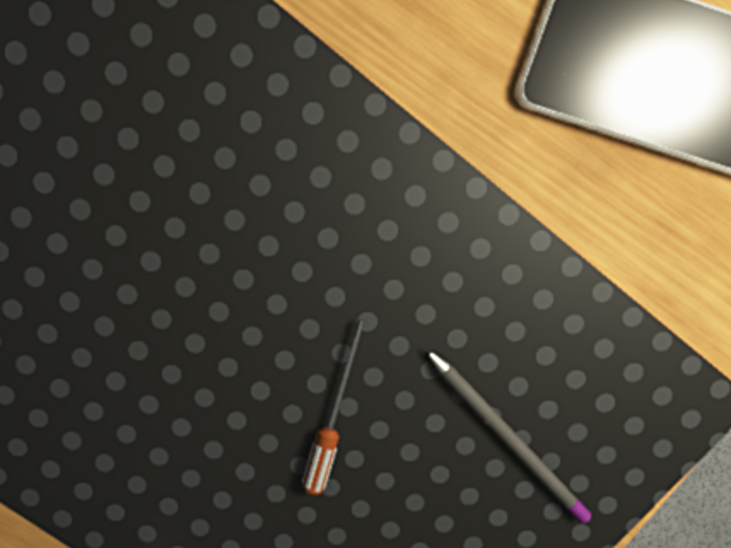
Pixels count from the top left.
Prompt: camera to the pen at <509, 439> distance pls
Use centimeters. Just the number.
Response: 35.0

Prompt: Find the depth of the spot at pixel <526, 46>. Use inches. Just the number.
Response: 13.0

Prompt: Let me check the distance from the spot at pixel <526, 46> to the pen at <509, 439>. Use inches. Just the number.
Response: 8.3

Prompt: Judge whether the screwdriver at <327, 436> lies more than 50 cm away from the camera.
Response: No.

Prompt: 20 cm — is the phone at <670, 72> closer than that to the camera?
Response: No.

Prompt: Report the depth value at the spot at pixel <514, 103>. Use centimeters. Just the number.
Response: 33.3

